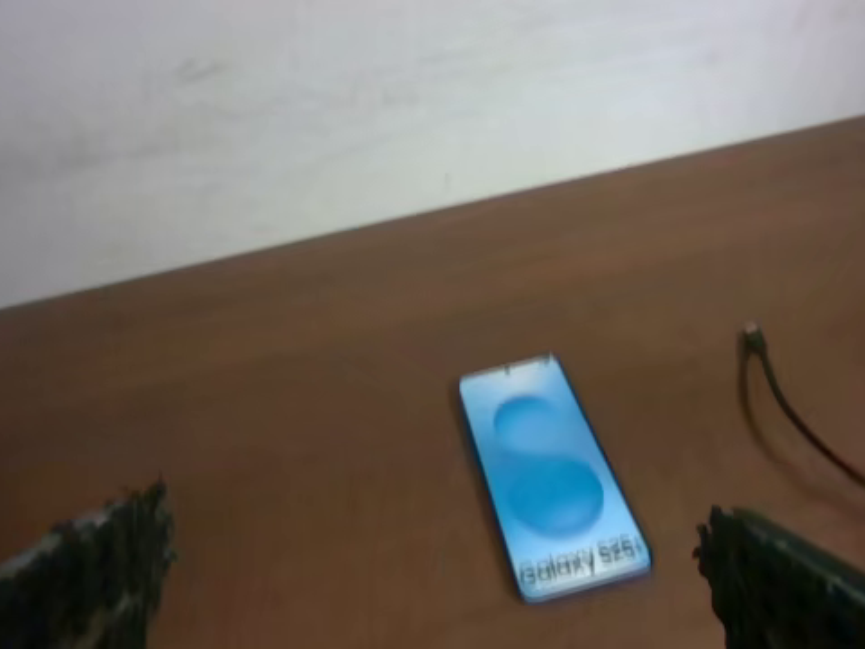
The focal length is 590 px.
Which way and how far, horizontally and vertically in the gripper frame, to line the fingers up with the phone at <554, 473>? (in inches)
The gripper should go 2.6 inches to the right and 6.4 inches down.

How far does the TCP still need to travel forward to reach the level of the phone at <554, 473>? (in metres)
Something like 0.208 metres.

